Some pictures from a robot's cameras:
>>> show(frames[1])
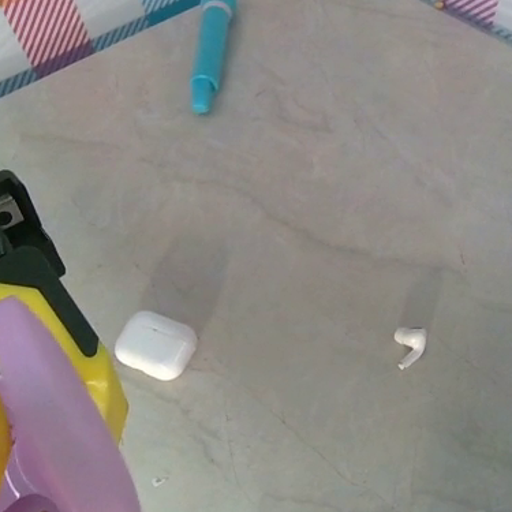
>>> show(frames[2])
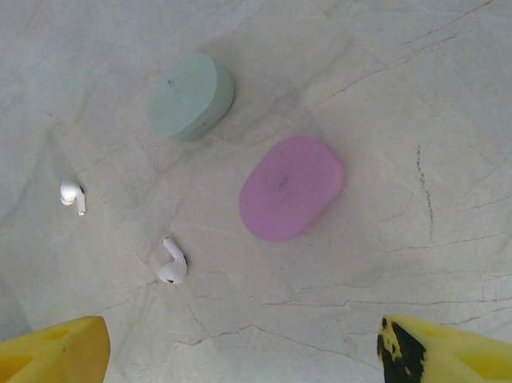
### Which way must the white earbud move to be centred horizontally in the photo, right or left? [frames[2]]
right

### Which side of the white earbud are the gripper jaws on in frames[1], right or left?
left

